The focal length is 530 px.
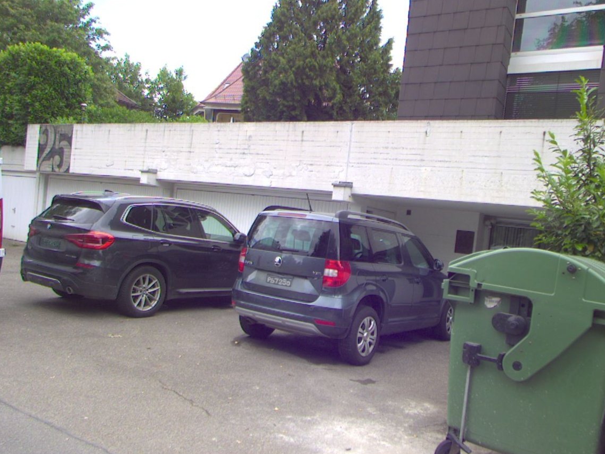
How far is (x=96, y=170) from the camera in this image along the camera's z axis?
14.2 m

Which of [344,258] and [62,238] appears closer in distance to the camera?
[344,258]

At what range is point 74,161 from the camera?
48.2 feet

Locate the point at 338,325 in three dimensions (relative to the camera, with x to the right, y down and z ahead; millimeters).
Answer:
(379, 1004, 5476)

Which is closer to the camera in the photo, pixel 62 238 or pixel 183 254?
pixel 62 238

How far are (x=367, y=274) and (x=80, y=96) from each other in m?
14.1

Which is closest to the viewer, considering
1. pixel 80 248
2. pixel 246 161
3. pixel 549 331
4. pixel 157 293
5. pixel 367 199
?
pixel 549 331

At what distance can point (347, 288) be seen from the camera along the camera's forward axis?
18.5 feet

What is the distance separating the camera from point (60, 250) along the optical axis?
6.92 m

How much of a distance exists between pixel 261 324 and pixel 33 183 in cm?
1349

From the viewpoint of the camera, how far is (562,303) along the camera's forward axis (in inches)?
112

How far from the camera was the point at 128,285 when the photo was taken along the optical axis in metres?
7.09

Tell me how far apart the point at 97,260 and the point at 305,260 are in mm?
2784

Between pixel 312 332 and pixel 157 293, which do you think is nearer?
pixel 312 332

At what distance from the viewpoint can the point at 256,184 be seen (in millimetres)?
11202

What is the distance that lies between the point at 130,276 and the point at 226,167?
496 centimetres

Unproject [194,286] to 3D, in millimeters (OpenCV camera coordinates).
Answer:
(-1644, 880, 8042)

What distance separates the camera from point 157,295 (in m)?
7.54

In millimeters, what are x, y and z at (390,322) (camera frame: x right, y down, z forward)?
(1088, 1138, 6385)

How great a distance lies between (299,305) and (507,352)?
2859 millimetres

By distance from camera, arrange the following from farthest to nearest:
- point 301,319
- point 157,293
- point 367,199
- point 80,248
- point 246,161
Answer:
point 246,161 > point 367,199 > point 157,293 > point 80,248 > point 301,319

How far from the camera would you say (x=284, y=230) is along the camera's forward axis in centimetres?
674

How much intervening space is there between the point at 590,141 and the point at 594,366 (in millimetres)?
2450
